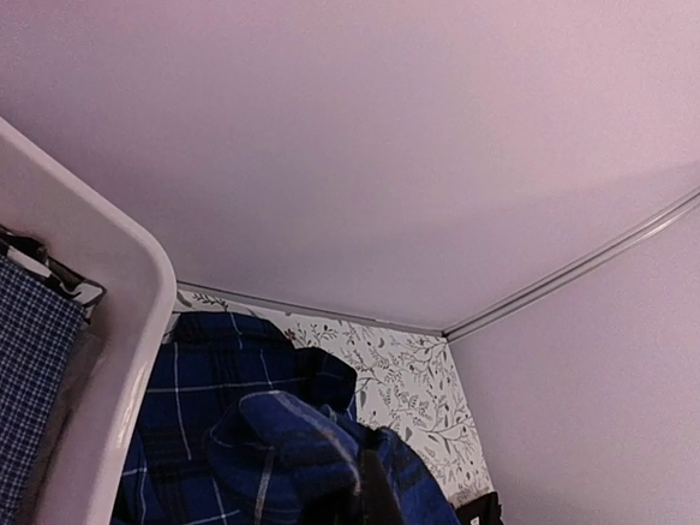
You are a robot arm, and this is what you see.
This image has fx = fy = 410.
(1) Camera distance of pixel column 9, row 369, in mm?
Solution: Looks like 185 mm.
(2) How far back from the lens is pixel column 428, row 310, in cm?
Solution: I'd estimate 79.9 cm.
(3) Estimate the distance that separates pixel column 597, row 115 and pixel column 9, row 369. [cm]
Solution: Somewhere around 56.6 cm.
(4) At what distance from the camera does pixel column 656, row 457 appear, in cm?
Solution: 60.4 cm, roughly.
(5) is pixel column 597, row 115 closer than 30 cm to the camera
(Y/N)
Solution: N
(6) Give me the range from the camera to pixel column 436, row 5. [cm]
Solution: 23.4 cm, roughly.
